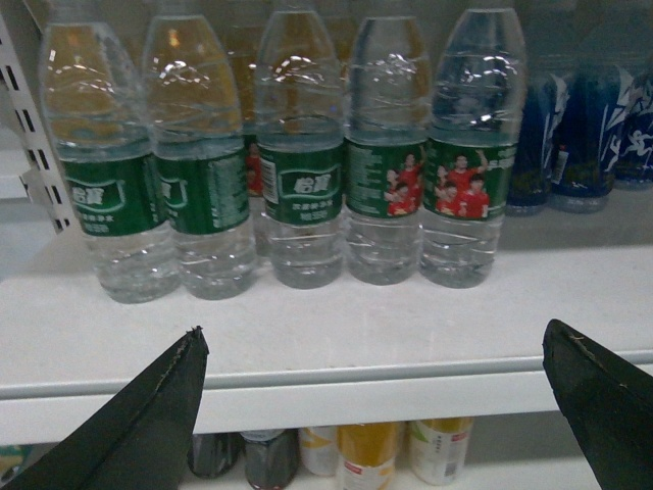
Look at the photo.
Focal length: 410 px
Input: How far back from the lens is point (142, 98)?
A) 56 centimeters B) 6 centimeters C) 12 centimeters D) 26 centimeters
Output: D
Input: distance from camera to point (514, 335)?
A) 29 centimeters B) 62 centimeters C) 42 centimeters D) 20 centimeters
Output: A
Input: Which object, point (279, 242) or point (204, 192), has more distance to the camera?
A) point (279, 242) B) point (204, 192)
Output: A
Input: What's the depth of point (479, 209) in this frame?
A) 30 centimeters B) 10 centimeters C) 18 centimeters
Output: A
